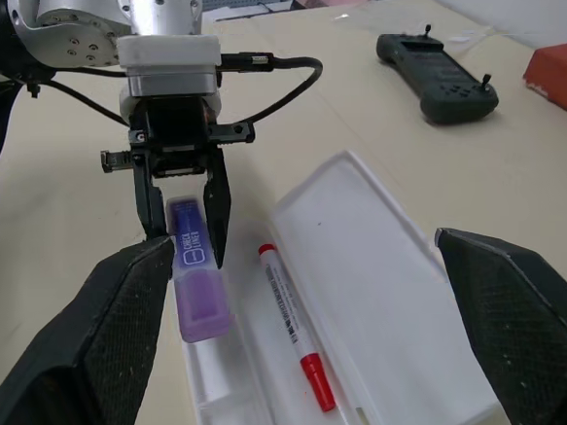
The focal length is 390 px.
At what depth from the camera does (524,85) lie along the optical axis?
1.784 ft

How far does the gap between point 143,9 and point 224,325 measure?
197 mm

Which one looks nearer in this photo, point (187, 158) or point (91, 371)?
point (91, 371)

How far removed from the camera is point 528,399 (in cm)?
6.8

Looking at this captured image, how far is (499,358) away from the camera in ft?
0.25

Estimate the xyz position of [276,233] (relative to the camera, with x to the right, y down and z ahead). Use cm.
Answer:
(-0.6, 1.9, 33.0)

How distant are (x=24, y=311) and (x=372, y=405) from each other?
259 millimetres

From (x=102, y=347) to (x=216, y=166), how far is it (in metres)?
0.19

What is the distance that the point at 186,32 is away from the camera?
0.24 meters

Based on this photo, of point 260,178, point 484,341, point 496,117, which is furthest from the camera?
point 496,117

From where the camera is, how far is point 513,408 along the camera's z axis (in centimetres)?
7.2

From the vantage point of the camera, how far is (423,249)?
23.8 centimetres

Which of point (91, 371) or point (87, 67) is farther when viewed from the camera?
point (87, 67)

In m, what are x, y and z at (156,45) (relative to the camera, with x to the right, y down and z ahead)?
(-0.063, -0.083, 0.184)

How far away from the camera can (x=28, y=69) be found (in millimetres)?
267

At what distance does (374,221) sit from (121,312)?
0.22 meters

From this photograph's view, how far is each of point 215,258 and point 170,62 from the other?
0.11m

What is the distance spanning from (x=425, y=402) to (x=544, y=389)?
0.574ft

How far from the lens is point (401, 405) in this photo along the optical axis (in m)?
0.23

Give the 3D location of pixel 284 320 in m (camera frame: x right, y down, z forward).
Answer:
(0.001, 0.078, 0.278)

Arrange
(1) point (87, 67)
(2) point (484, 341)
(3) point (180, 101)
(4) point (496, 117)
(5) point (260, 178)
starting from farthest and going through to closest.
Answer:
(4) point (496, 117), (5) point (260, 178), (1) point (87, 67), (3) point (180, 101), (2) point (484, 341)

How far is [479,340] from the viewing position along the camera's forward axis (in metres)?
0.08

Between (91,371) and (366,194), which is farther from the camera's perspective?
(366,194)
